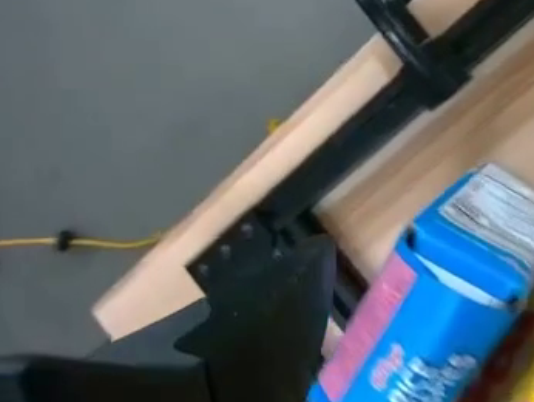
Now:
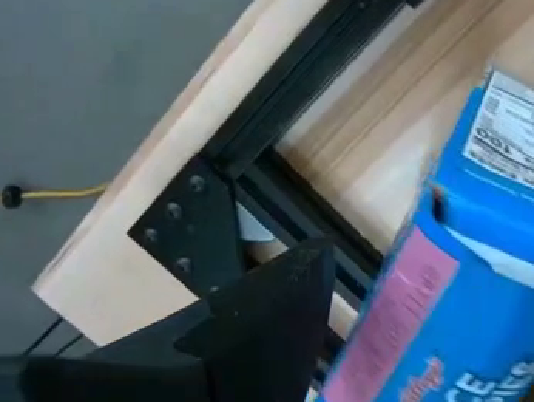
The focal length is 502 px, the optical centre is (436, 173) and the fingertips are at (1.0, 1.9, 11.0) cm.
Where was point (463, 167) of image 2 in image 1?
[434, 218]
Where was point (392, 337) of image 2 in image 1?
[371, 329]
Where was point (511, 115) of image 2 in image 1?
[491, 195]
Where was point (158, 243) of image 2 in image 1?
[208, 277]
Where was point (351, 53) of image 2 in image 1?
[380, 142]
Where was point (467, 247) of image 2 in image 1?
[425, 266]
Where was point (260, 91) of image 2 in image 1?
[307, 164]
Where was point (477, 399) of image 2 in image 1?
[426, 383]
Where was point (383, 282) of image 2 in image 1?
[369, 293]
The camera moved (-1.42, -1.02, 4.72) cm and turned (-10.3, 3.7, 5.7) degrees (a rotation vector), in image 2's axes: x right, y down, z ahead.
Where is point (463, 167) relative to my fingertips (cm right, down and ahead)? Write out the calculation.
Same point in image 1: (434, 218)
Lens distortion: small
Without the rotation = (434, 218) rotated by (10.3, -3.7, -5.7) degrees = (401, 129)
Shift in x = 401 - 463 = -62 px
Pixels from centre = 401 - 436 = -35 px
Depth = (focal length · move right - pixels from centre · move ahead) / shift = (502 · (-1.42) - (-35) · 4.72) / (-62) = (-712.84 - (-165.2)) / (-62) = -547.64 / (-62) = 8.8 cm
Right of the camera = (x - centre x) · depth / focal length = (463 - 436) · 8.8 / 502 = 0.5 cm
Down from the camera = (y - centre y) · depth / focal length = (167 - 173) · 8.8 / 502 = -0.1 cm
From the fingertips = (right, down, depth) - fingertips = (0.5, -0.1, 8.8) - (1.0, 1.9, 11.0) = (-0.5, -2.0, -2.2) cm
Between the fingers? no
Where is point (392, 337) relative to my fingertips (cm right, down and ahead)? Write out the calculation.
Same point in image 1: (371, 329)
Lens distortion: small
Without the rotation = (371, 329) rotated by (10.3, -3.7, -5.7) degrees = (352, 242)
Shift in y = 242 - 337 = -95 px
Pixels from centre = 242 - 173 = 69 px
Depth = (focal length · move down - pixels from centre · move ahead) / shift = (502 · (-1.02) - 69 · 4.72) / (-95) = (-512.04 - 325.68) / (-95) = -837.72 / (-95) = 8.8 cm
Right of the camera = (x - centre x) · depth / focal length = (392 - 436) · 8.8 / 502 = -0.8 cm
Down from the camera = (y - centre y) · depth / focal length = (337 - 173) · 8.8 / 502 = 2.9 cm
From the fingertips = (right, down, depth) - fingertips = (-0.8, 2.9, 8.8) - (1.0, 1.9, 11.0) = (-1.8, 1.0, -2.2) cm
Between the fingers? yes
